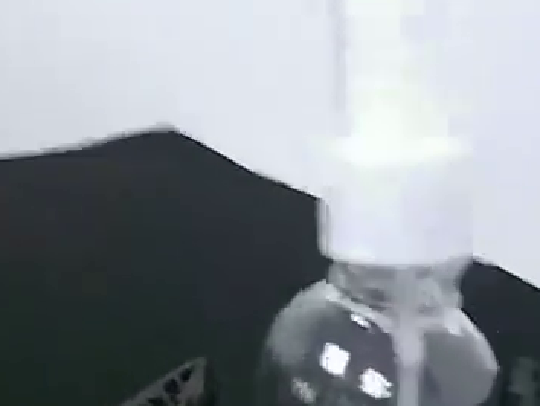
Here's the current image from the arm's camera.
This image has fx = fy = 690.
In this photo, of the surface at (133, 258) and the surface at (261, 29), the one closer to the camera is the surface at (133, 258).
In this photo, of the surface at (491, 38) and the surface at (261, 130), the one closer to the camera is the surface at (491, 38).
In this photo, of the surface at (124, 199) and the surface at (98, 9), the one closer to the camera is the surface at (124, 199).
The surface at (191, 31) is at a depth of 495 millimetres.
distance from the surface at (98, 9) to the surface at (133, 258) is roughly 287 millimetres
